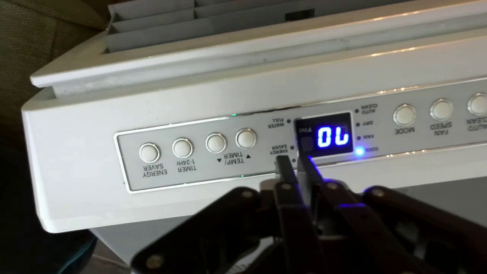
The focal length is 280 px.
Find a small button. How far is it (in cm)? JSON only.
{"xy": [181, 145], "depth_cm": 20.9}
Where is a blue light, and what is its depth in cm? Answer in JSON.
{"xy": [359, 150], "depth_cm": 20.7}
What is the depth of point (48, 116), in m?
0.211
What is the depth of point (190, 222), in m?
0.101
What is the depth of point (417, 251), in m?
0.108
